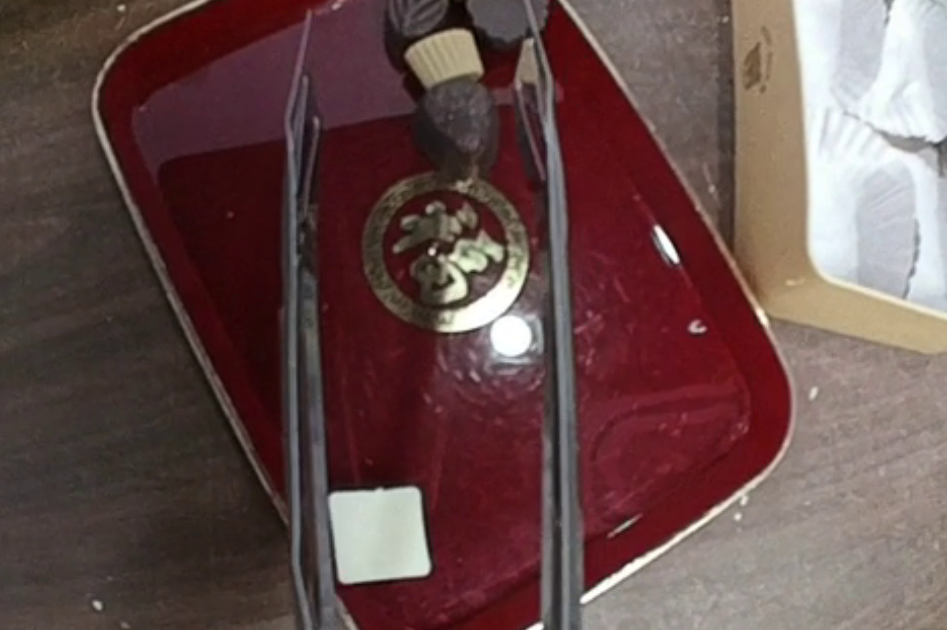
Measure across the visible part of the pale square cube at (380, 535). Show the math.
Real size ~ 2.7 cm
Endpoints: (375, 488), (385, 579)
Apparent size = sqrt((385 - 375)**2 + (579 - 488)**2) = 92 px
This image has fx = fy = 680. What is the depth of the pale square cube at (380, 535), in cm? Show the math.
Depth = focal length * real size / apparent size = 680 * 2.7 / 92 = 20.0 cm
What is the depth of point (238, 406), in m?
0.199
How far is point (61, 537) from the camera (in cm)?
20.4
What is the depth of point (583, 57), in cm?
22.5
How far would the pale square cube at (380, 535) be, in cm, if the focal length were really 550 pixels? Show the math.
Depth = focal length * real size / apparent size = 550 * 2.7 / 92 = 16.1 cm
